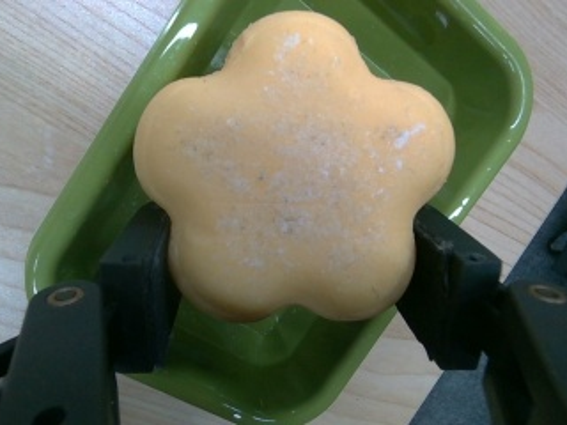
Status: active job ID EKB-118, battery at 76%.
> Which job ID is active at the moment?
EKB-118
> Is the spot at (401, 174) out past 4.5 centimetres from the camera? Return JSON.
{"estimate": true}
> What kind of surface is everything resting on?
A light wood-grain surface
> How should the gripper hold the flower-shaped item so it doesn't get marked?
Gently, with an even grip on both sides
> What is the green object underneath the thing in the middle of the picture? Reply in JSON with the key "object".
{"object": "green tray"}
